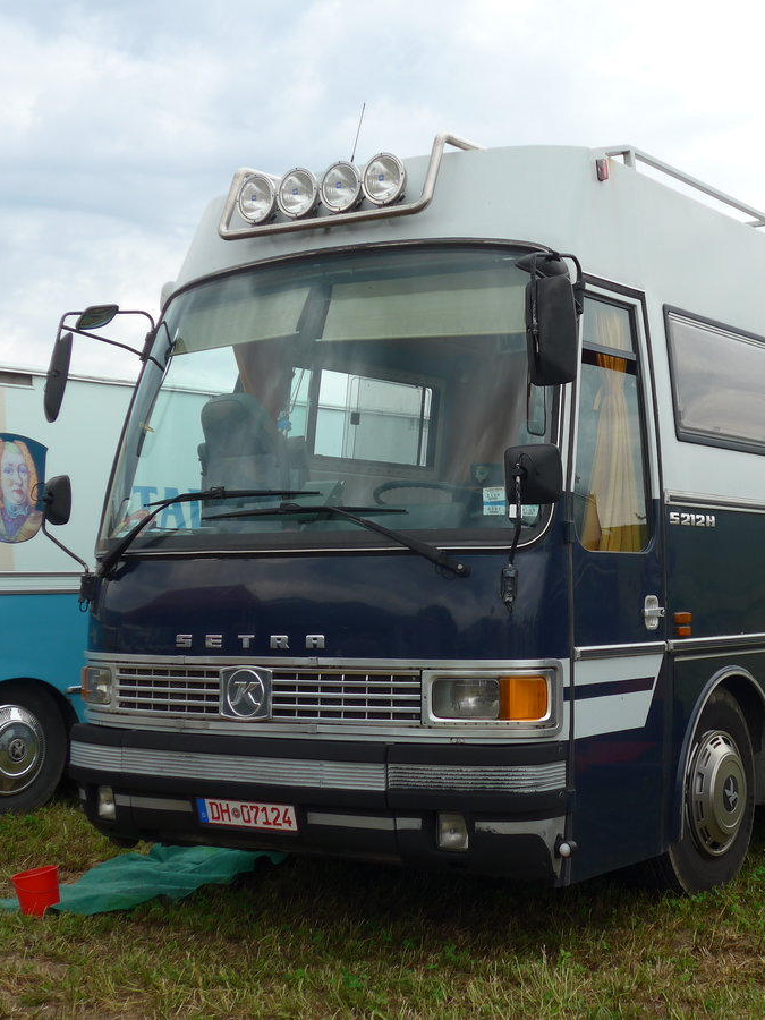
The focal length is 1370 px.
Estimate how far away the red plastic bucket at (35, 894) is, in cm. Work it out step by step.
Opposite edges: (39, 867), (39, 917)
Actual size ≈ 22.3 cm
Size in the image = 917 - 867 = 50 px
Depth = focal length × actual size / size in the image = 1370 × 22.3 / 50 = 611.0 cm
